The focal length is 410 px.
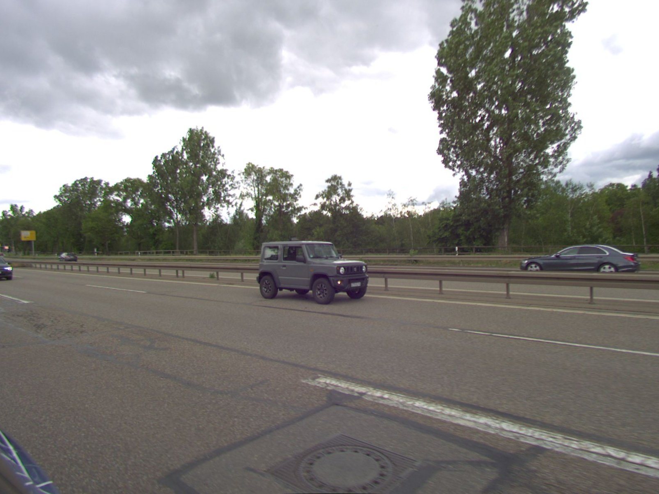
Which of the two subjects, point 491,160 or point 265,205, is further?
point 265,205

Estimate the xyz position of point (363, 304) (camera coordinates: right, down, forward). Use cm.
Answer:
(89, 145, 1076)

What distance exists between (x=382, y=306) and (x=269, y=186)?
143 feet

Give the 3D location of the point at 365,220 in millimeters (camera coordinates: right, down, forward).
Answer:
(4167, -2997, 46829)

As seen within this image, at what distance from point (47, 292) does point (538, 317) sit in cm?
1674

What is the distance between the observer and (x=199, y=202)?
60.2 meters

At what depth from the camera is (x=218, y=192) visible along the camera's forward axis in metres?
65.2

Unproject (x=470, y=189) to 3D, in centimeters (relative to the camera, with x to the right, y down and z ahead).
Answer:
(1155, -455, 3332)

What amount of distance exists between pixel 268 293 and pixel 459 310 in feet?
18.3

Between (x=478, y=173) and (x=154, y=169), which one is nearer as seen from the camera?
(x=478, y=173)

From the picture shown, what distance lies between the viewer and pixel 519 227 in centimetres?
3825

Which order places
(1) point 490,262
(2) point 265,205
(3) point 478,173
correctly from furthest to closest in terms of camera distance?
(2) point 265,205, (3) point 478,173, (1) point 490,262

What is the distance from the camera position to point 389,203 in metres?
46.8

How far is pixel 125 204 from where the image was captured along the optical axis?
76.7 meters

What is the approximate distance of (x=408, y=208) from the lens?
44.9 m

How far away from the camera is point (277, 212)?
179 feet

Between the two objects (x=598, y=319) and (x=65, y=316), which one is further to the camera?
(x=65, y=316)

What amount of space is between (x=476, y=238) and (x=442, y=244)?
3271 mm

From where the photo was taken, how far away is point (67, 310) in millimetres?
10560

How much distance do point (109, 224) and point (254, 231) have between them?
38314 mm

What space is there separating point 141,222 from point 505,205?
61821 mm

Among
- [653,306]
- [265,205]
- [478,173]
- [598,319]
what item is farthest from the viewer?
[265,205]

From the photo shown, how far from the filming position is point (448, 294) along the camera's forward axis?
12.2 metres
